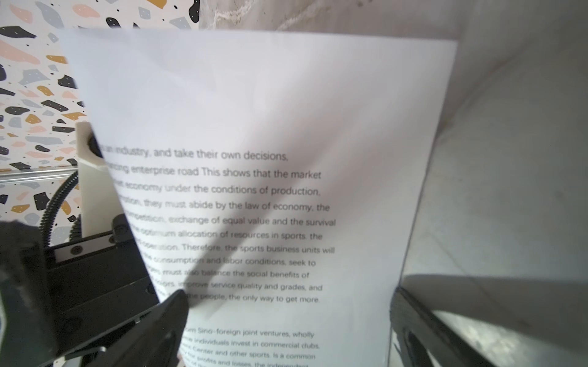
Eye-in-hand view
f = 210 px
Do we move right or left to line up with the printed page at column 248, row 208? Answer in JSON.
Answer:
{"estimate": "left"}
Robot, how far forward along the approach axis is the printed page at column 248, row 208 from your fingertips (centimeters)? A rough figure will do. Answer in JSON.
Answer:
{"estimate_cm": 1}
